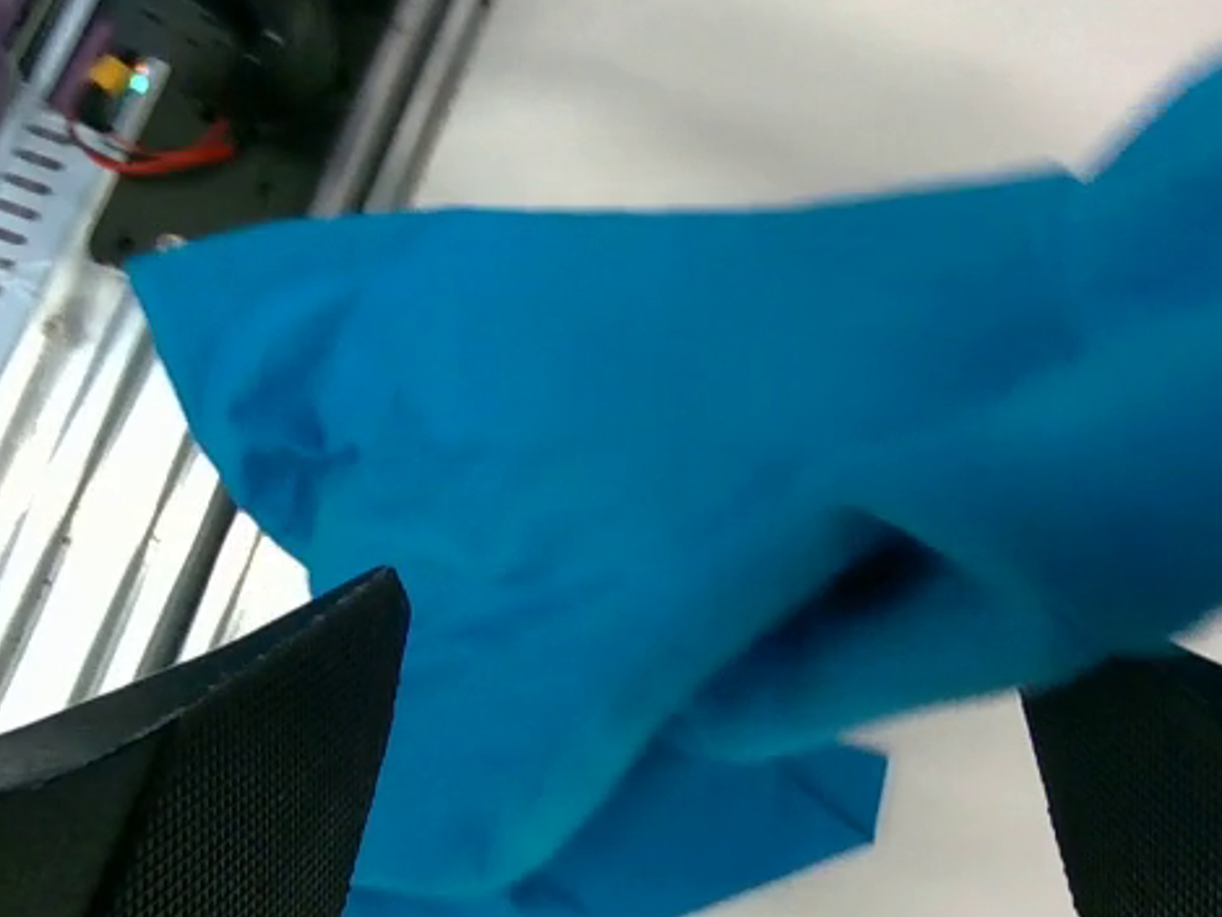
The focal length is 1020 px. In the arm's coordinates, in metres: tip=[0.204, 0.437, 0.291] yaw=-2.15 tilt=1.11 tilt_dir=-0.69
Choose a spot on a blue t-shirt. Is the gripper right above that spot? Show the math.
Blue t-shirt: pixel (657, 412)
Spot straight below the gripper: (578, 652)
Error right in the picture: about 0.027 m
Error up in the picture: about 0.090 m
Picture right, in the arm's axes = (cos(yaw), sin(yaw)) = (cos(-2.15), sin(-2.15)) = (-0.547, -0.837)
Picture up, in the arm's axes = (-sin(yaw), cos(yaw)) = (0.837, -0.547)
Move = error right * picture right + error up * picture up = 0.027 * (-0.547, -0.837) + 0.090 * (0.837, -0.547) = (0.061, -0.072) m
New position = tip + move = (0.204, 0.437) + (0.061, -0.072) = (0.265, 0.365) m
Length of the move = sqrt(0.061^2 + (-0.072)^2) = 0.094 m
Lined up (within 0.02 m)? 0.094 >= 0.02, so no
